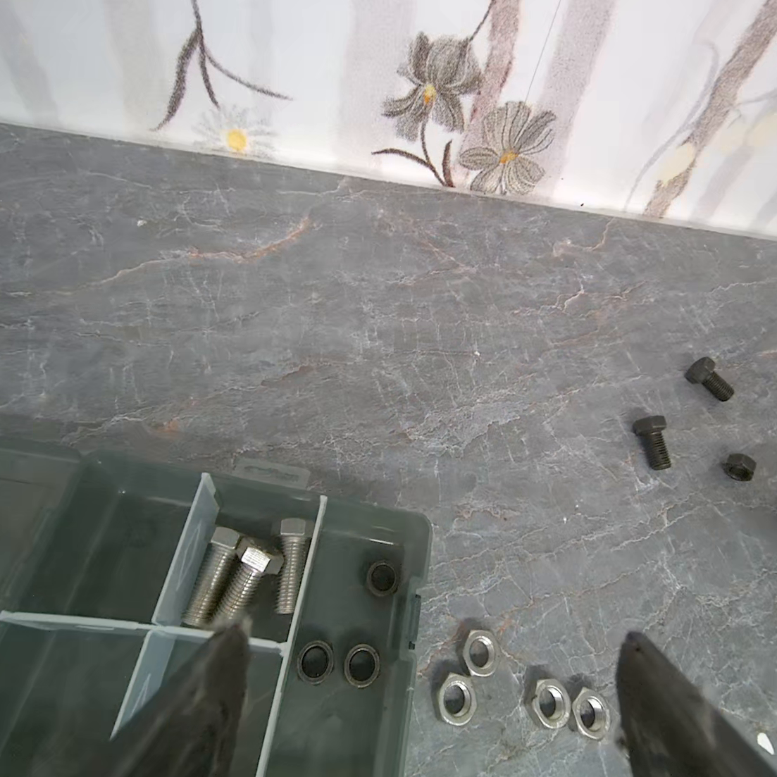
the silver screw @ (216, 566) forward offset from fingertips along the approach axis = 5.4 inches
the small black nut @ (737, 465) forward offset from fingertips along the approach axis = 10.3 inches
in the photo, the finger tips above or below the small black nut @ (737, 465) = below
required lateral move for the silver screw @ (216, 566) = left
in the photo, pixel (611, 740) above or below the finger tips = below
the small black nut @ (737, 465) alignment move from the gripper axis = right: 10.3 inches / down: 5.9 inches
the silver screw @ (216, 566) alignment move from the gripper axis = left: 4.8 inches / down: 4.8 inches
